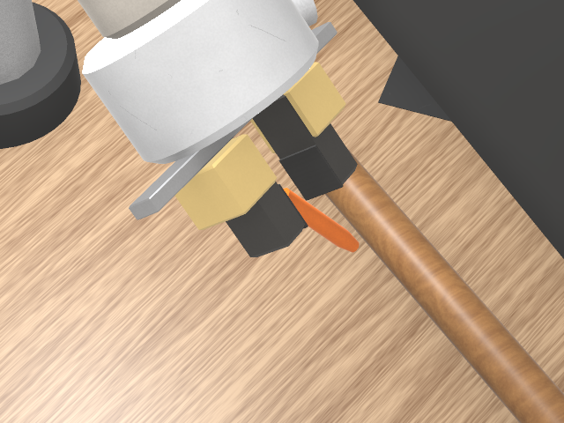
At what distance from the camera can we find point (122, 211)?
0.864 m

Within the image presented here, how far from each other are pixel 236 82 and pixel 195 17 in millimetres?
27

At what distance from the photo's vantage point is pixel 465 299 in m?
0.795

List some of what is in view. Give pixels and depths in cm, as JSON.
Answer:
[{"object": "plug", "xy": [323, 224], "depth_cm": 62.2}]

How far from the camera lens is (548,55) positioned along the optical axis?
2.512 ft

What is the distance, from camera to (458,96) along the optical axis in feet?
2.875

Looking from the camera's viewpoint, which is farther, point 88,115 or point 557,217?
point 88,115

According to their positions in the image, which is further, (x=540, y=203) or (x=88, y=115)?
(x=88, y=115)

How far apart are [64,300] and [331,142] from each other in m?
0.252

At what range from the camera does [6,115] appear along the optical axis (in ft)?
2.844

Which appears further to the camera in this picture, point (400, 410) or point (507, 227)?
point (507, 227)

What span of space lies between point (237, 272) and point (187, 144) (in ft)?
0.879

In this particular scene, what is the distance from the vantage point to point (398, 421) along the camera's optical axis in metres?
0.783

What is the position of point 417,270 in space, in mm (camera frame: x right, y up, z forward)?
(67, -30, 808)

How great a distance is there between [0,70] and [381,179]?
0.695ft

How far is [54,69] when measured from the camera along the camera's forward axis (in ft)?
2.887

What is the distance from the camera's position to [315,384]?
2.613 feet

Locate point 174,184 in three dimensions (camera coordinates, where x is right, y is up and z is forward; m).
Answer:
(-0.038, 0.009, 0.570)
